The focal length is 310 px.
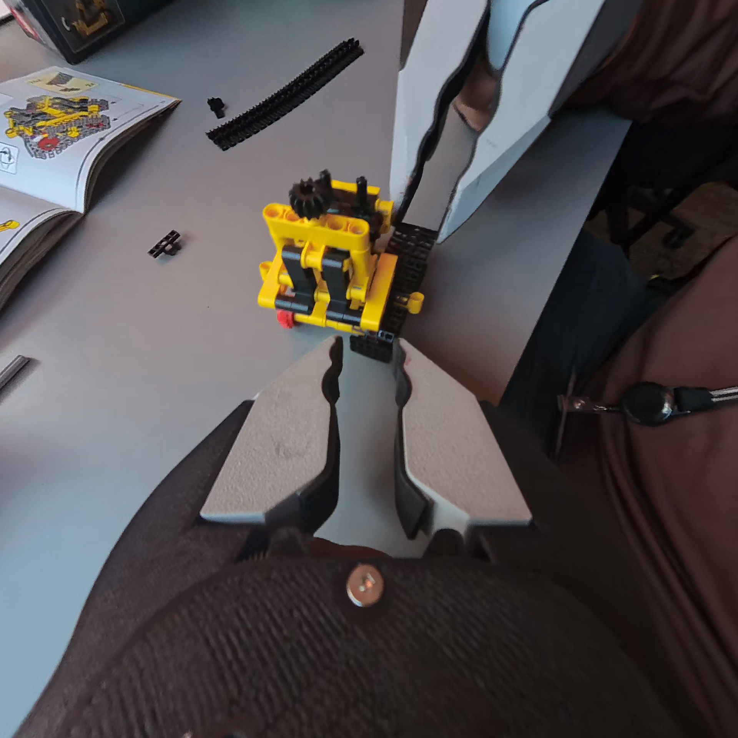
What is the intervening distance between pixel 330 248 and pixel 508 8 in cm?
14.5

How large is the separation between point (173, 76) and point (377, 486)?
0.339m

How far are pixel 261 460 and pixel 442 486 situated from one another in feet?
0.142

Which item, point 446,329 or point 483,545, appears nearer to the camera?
point 483,545

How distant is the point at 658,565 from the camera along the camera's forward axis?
0.198 m

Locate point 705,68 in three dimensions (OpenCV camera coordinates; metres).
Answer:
(0.233, -0.208, 0.214)

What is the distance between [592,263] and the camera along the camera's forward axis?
1.174 ft

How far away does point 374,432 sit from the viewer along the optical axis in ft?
0.512

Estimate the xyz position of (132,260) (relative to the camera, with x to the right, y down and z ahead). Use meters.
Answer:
(-0.142, -0.065, 0.185)

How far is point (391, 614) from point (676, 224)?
150.5 cm

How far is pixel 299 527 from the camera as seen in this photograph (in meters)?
0.071

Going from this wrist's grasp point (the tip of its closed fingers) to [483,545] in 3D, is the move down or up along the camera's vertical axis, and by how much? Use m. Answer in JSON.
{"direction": "down", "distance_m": 0.049}

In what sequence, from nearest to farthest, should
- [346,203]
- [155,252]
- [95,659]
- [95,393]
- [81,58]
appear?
[95,659] → [346,203] → [95,393] → [155,252] → [81,58]

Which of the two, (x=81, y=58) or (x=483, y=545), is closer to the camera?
(x=483, y=545)

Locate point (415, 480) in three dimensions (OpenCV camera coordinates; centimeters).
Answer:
(1.1, 2.5, 7.1)

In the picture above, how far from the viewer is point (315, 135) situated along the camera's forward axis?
0.226 m

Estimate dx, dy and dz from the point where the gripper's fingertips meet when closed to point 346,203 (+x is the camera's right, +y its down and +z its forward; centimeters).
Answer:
(-0.9, -5.1, -2.9)

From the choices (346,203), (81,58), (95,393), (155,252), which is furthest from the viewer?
(81,58)

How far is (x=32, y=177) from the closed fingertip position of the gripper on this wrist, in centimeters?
23.8

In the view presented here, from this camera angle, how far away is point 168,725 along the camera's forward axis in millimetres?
37

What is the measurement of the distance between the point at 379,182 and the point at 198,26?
231 millimetres

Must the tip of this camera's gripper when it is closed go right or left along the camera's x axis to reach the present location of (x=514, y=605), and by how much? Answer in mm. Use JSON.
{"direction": "right", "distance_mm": 23}

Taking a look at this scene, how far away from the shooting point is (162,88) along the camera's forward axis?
23.7 centimetres

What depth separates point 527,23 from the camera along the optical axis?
0.125 metres

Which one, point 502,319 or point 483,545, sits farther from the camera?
point 502,319

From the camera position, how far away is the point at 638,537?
0.691 feet

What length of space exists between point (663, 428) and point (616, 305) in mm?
179
